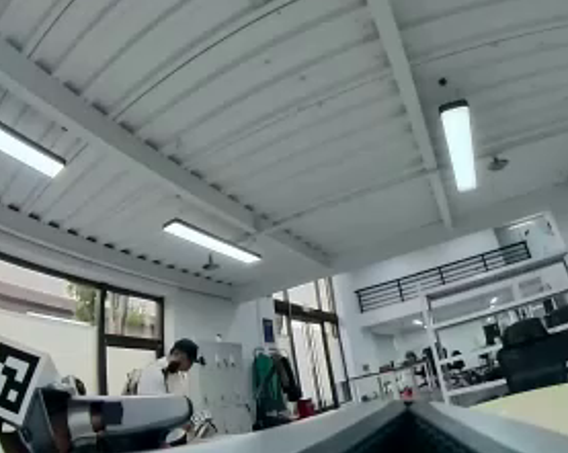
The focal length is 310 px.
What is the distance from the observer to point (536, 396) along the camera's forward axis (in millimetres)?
1010

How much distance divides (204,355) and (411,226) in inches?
130.87

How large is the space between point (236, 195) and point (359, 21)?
200.7cm

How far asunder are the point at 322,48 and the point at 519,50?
54.29 inches

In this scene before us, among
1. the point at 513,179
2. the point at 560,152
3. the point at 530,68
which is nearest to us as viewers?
the point at 530,68

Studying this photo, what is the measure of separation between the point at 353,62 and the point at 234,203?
186.4cm

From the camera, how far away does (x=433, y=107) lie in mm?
2178

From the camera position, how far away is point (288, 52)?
1.85 meters

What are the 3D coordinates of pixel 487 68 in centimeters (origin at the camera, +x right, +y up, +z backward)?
(135.2, 120.7, -178.2)

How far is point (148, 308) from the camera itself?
15.452ft

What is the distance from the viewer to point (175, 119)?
7.568ft

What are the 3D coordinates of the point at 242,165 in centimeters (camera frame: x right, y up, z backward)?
(-36.2, 52.5, -280.9)

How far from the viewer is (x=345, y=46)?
5.840ft

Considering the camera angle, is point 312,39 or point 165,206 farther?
point 165,206

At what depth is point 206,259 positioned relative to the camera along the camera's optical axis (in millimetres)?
4537

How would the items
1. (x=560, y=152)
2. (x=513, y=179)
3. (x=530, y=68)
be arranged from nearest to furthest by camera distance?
(x=530, y=68), (x=560, y=152), (x=513, y=179)

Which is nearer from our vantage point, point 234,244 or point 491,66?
point 491,66

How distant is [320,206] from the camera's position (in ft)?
11.19

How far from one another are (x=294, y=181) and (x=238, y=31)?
5.020 feet

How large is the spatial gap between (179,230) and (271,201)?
3.069 ft

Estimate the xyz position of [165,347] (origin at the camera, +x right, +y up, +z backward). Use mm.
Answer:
(-1773, -1655, -4484)

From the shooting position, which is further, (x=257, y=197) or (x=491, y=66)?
(x=257, y=197)

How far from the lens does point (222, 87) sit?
2.08 metres
